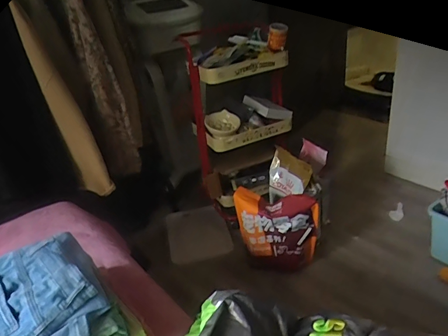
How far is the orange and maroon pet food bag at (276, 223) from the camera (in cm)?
143.0
